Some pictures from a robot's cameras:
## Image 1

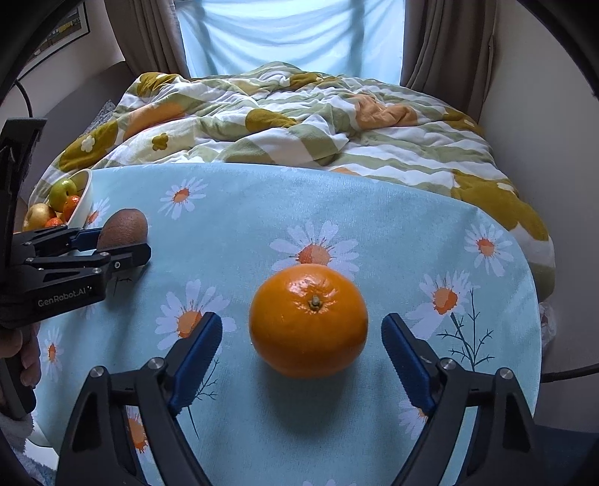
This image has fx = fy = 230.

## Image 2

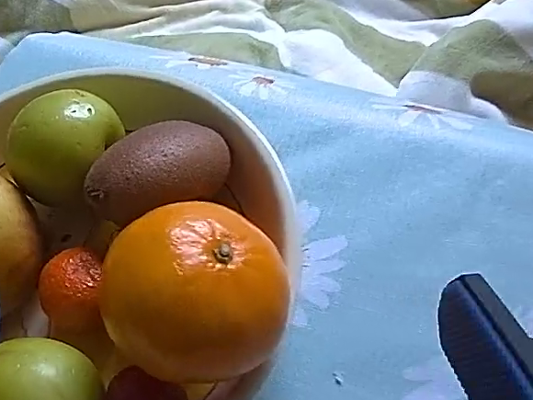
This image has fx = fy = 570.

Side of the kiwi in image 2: left.
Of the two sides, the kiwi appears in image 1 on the left.
